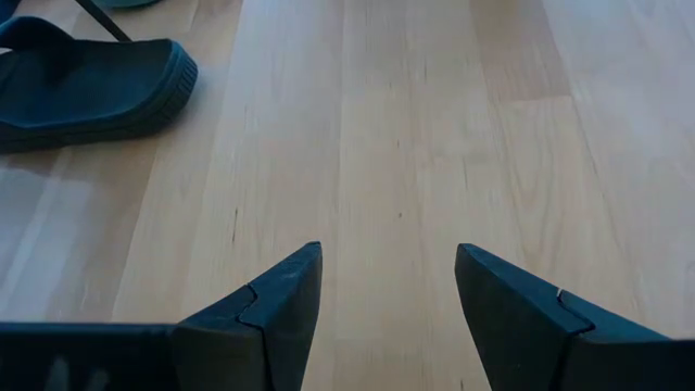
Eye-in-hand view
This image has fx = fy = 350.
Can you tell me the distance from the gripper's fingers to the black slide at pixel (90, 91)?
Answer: 277 mm
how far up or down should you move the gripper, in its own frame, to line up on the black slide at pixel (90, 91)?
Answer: up: 42 mm
